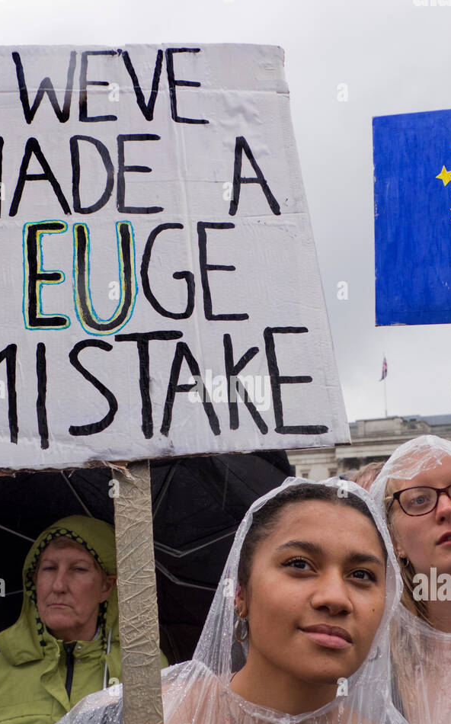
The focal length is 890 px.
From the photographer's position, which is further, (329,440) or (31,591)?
(31,591)

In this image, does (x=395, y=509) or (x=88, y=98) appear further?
(x=395, y=509)

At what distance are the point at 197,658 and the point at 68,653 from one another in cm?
71

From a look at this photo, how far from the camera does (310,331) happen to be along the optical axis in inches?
72.4

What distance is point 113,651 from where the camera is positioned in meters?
2.53

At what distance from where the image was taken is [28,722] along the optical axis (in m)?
2.37

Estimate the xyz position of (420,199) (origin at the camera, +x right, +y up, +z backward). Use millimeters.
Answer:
(489, 407, -2260)

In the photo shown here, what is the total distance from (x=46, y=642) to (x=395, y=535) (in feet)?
3.42

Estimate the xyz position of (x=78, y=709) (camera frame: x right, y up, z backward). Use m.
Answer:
(-0.34, -0.81, -2.02)

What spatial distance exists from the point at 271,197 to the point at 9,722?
1568 mm

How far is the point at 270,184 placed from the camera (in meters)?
1.94

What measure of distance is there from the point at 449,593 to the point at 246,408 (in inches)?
34.2

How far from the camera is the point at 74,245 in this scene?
1870 millimetres

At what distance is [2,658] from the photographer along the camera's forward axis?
8.36ft

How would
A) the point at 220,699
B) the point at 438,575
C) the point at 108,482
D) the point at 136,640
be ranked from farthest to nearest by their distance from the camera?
the point at 108,482
the point at 438,575
the point at 220,699
the point at 136,640

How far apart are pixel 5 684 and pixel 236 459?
96cm

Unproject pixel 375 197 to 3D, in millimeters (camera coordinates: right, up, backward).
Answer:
(383, 417, -2292)

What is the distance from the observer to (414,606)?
2318 millimetres

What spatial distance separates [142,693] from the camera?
1.55 metres

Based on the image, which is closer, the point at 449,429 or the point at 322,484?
the point at 322,484

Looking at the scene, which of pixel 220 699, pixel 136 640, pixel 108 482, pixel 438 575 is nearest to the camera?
pixel 136 640

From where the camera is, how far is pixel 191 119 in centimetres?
197

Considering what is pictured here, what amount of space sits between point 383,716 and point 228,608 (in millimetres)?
407
